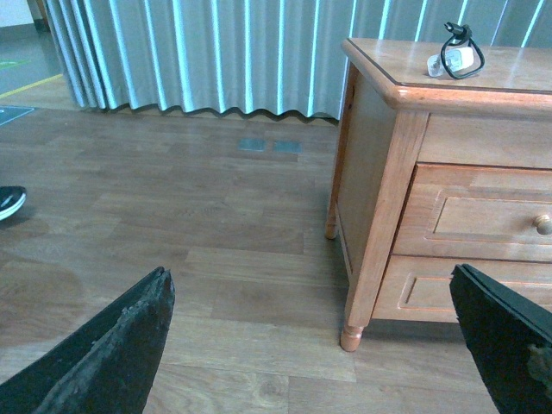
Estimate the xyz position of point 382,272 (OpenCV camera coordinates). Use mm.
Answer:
(168, 95, 542)

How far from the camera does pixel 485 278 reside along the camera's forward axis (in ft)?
0.292

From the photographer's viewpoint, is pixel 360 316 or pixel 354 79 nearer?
pixel 360 316

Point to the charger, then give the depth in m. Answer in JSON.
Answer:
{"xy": [454, 59], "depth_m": 0.389}

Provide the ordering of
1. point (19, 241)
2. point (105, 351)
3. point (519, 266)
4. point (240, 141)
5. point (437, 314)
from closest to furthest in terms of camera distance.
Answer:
point (105, 351), point (519, 266), point (437, 314), point (19, 241), point (240, 141)

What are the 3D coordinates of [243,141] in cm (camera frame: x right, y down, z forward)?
(-15.0, -33.1, 160.2)

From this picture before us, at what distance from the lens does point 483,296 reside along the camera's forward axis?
0.279ft

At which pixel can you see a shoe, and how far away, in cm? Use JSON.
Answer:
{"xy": [9, 203], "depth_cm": 98.5}

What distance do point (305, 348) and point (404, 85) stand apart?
52.1cm

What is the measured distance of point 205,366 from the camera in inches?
25.46

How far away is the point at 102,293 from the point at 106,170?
0.672m

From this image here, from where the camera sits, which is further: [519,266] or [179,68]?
[179,68]

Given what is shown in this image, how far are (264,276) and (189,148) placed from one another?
854 mm

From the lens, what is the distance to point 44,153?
4.651 feet

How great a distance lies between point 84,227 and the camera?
99.9 cm

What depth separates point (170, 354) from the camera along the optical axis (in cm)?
66.5

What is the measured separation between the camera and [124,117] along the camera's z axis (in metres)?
1.825

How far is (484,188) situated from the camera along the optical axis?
45.4cm

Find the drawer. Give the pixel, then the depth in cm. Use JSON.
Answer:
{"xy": [483, 216], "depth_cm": 47.9}

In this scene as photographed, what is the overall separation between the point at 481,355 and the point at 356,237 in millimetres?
542
